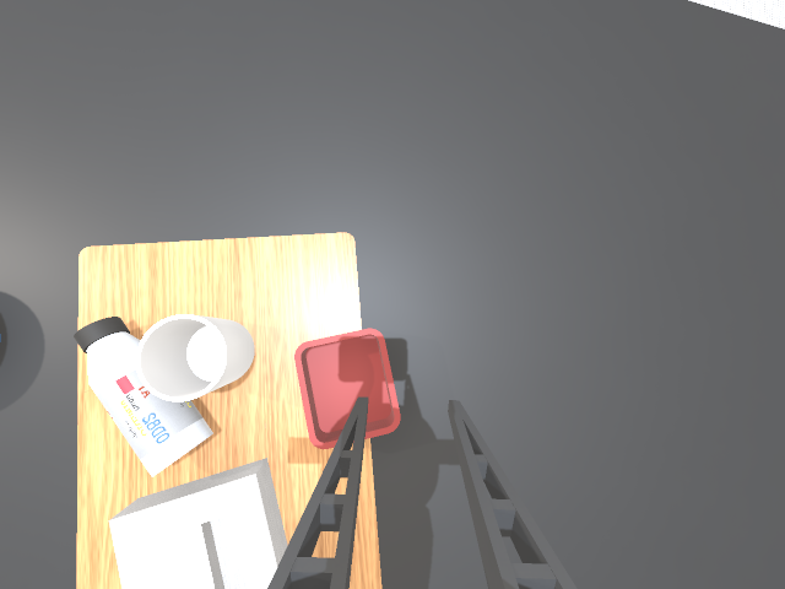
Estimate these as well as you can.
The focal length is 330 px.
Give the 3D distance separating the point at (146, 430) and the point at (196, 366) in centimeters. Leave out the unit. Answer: 6
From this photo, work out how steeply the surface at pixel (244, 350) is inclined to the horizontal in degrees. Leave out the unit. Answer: 89
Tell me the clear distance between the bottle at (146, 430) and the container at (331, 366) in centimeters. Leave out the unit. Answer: 7
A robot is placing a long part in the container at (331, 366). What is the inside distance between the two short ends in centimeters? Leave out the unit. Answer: 7
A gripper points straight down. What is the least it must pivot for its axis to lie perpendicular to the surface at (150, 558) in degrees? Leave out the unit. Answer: 0
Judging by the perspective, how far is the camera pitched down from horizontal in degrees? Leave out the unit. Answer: 81
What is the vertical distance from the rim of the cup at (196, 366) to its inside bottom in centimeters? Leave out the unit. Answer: 6
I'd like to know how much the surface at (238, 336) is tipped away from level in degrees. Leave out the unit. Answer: 89
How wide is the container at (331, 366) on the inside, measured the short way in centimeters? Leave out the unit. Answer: 6
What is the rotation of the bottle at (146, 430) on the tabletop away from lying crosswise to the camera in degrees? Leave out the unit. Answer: 54
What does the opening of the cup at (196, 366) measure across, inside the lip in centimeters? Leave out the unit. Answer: 5
